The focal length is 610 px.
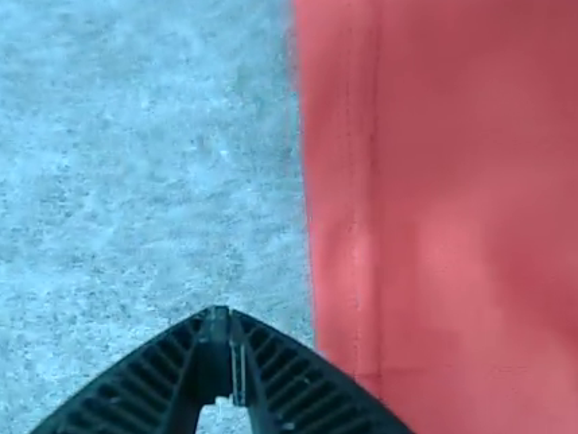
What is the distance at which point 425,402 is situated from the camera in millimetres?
184

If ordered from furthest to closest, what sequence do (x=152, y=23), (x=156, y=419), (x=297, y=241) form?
(x=297, y=241) → (x=152, y=23) → (x=156, y=419)

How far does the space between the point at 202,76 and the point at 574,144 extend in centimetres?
9.2

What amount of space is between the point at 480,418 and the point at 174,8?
0.14 meters

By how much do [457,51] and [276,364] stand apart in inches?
3.36

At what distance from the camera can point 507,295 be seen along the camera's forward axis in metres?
0.17

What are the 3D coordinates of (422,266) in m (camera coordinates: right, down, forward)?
(0.036, 0.013, 0.167)

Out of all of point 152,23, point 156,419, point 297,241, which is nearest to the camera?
point 156,419

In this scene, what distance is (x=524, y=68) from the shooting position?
0.486 feet

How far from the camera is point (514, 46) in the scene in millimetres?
146

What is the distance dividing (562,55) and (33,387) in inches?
6.62

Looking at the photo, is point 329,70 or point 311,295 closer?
point 329,70

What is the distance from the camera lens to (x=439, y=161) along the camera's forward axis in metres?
0.16

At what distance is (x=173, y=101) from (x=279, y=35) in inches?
1.19

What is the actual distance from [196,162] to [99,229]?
3.3 centimetres

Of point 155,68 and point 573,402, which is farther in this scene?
point 573,402

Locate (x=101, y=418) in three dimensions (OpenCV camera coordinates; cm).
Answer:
(-2.9, 3.1, 9.4)

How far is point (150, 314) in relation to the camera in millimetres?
171

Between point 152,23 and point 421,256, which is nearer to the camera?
point 152,23

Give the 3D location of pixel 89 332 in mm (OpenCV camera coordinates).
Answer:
(-57, 33, 173)

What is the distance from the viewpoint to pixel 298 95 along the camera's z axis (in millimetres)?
149

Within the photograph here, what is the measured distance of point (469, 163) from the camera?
156 millimetres

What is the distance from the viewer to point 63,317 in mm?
171
